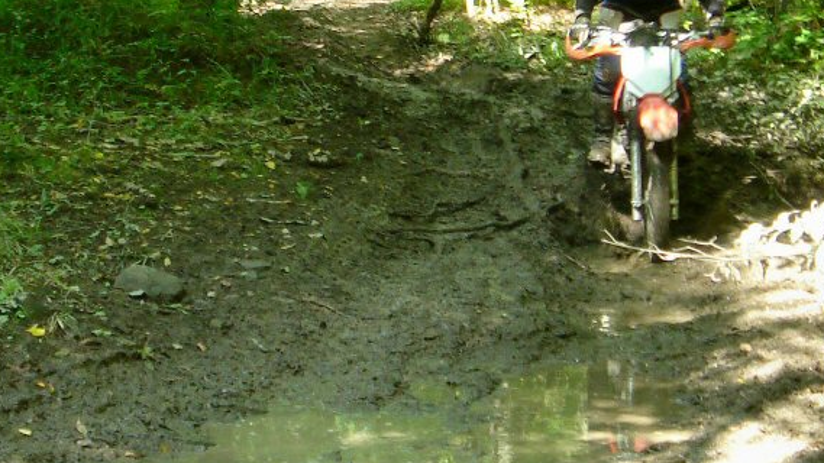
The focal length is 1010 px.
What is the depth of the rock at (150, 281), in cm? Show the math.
Edges: (116, 277), (186, 289)
Real size ≈ 39.4 cm
Apparent size = √((186 - 116)² + (289 - 277)²) = 71 px
Depth = focal length × real size / apparent size = 1010 × 39.4 / 71 = 560.5 cm
